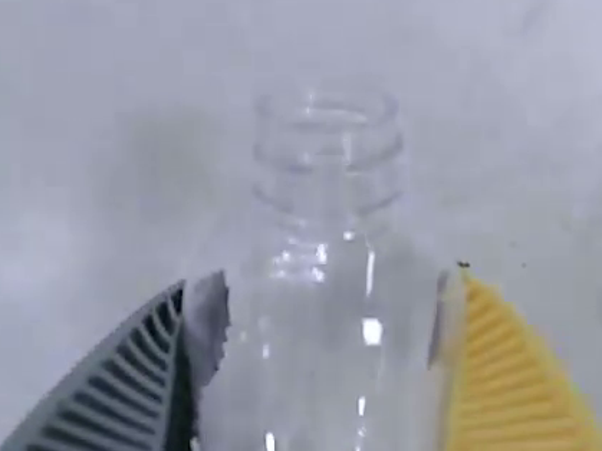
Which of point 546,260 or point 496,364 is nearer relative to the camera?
point 496,364

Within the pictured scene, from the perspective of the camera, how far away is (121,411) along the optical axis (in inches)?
3.90

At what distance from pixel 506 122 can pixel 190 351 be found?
0.08 m

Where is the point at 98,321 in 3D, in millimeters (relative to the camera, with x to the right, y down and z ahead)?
(-47, 22, 152)

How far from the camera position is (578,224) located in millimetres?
141

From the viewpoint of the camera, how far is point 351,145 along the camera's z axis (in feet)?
0.45

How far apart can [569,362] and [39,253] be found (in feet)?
0.41

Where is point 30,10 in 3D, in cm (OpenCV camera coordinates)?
(-5.3, -4.2, 12.6)

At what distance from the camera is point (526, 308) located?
0.15 metres

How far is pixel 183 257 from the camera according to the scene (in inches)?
5.72

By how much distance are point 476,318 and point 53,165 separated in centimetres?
9.1

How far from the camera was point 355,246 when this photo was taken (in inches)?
5.61

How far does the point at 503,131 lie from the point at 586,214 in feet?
0.09

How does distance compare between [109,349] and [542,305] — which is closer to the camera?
[109,349]

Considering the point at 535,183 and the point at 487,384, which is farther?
the point at 535,183

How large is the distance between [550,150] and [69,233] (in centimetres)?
10.5

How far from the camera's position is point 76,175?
0.14 metres

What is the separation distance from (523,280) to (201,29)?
0.290 ft

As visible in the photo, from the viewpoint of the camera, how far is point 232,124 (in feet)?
0.44

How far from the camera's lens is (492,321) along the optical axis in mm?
118

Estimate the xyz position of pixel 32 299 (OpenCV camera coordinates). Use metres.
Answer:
(-0.061, 0.017, 0.150)
